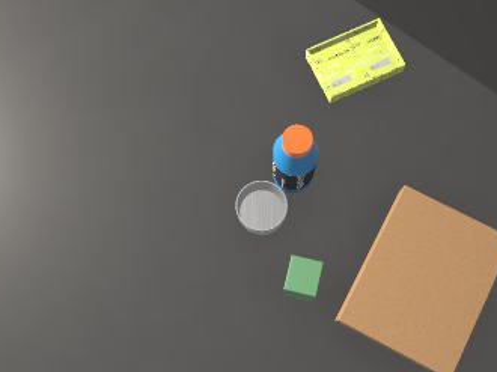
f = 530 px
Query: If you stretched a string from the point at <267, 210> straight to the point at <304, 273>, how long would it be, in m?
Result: 0.12m.
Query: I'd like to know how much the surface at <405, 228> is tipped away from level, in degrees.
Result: 0°.
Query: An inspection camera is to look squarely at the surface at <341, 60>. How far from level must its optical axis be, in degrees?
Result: 90°.
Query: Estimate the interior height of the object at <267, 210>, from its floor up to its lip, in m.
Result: 0.03m.
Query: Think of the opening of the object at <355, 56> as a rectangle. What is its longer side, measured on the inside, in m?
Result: 0.10m.
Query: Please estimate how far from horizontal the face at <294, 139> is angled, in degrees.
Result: 0°.
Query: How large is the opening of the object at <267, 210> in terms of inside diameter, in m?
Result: 0.05m.
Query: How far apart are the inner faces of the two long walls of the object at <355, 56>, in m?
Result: 0.06m.
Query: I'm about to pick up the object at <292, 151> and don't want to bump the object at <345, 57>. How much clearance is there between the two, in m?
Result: 0.08m.
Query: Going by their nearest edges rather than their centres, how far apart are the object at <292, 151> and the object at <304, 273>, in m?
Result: 0.08m.
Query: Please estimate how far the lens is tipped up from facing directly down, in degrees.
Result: 16°.
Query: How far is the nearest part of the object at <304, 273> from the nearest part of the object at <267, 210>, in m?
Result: 0.04m.
